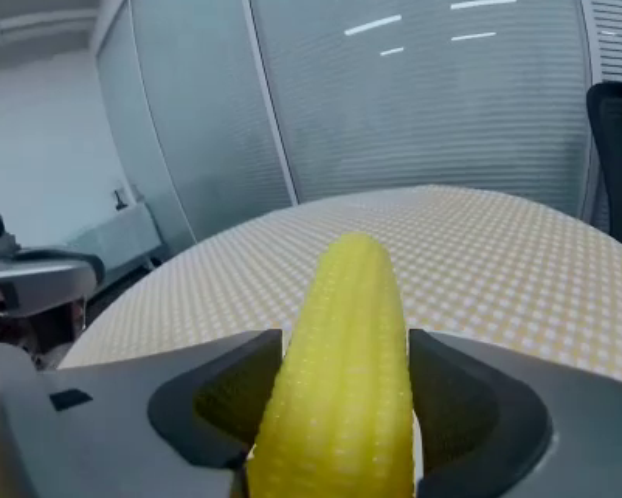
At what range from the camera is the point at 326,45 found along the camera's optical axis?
23.54 inches

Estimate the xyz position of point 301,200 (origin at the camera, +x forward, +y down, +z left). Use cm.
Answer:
(100.1, -20.7, 4.2)

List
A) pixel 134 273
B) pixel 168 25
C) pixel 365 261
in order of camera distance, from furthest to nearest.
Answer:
pixel 134 273 → pixel 168 25 → pixel 365 261

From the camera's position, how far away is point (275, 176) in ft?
3.275

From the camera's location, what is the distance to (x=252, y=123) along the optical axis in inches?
36.07

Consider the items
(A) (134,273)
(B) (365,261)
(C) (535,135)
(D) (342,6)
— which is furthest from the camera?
(A) (134,273)

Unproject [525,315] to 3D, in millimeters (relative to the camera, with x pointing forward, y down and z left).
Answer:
(192, 81, -228)

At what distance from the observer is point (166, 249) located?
2.254m

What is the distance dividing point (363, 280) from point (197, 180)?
1.494 metres

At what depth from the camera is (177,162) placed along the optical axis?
137.3 cm

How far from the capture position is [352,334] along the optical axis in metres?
0.082

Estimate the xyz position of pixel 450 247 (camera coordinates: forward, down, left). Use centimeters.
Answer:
(33.9, 0.2, -22.5)

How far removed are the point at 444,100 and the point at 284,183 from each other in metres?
0.701

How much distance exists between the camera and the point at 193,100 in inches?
40.56

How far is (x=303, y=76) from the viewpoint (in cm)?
69.9

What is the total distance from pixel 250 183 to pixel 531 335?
44.99 inches

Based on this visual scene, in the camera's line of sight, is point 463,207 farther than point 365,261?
Yes

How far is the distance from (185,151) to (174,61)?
0.520 meters

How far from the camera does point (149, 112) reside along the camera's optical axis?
1.301 metres

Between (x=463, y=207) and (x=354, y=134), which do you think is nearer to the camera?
(x=463, y=207)

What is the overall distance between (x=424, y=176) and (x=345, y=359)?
0.746 meters

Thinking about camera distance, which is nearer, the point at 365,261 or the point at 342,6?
the point at 365,261

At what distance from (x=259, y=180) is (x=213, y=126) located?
1.251 feet
